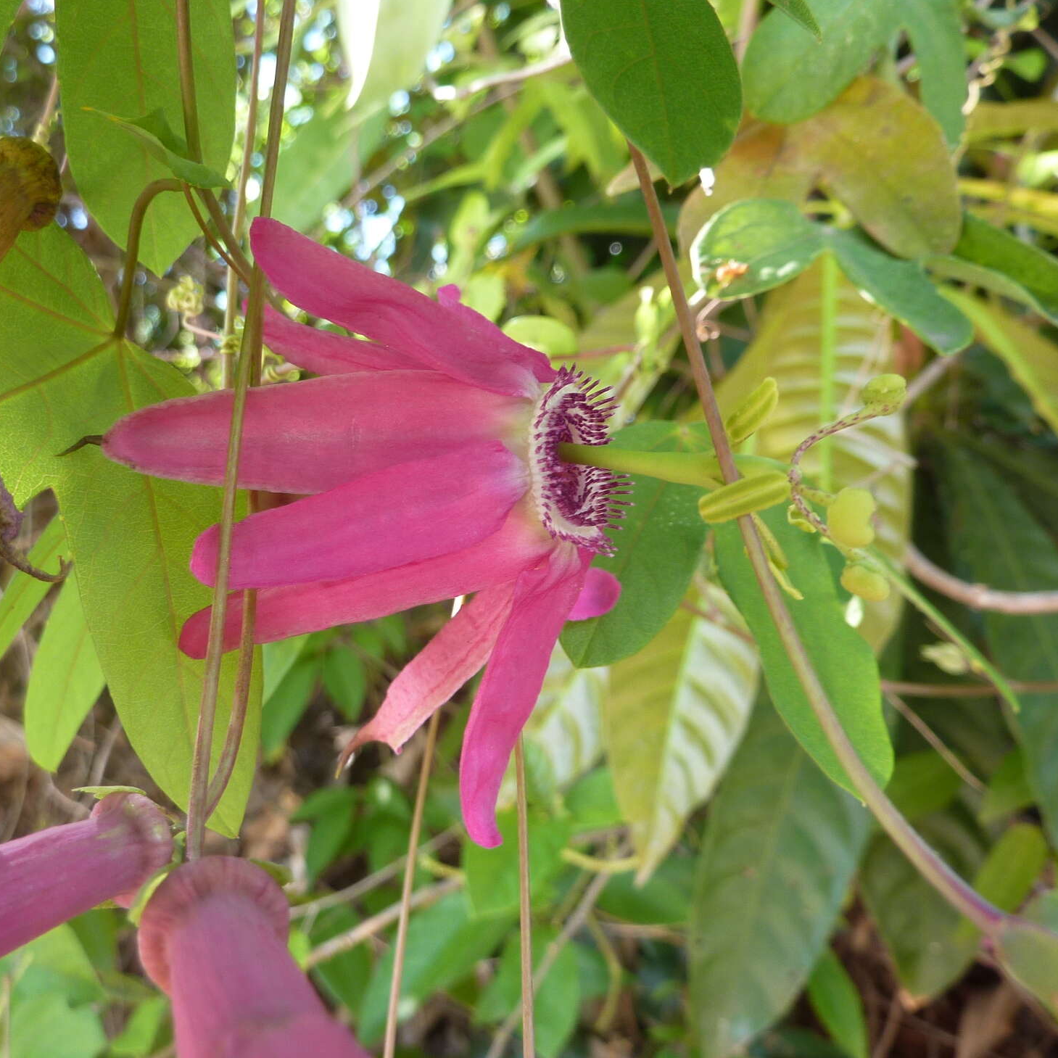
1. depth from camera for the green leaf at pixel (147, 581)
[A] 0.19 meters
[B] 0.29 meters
[A] 0.19 meters
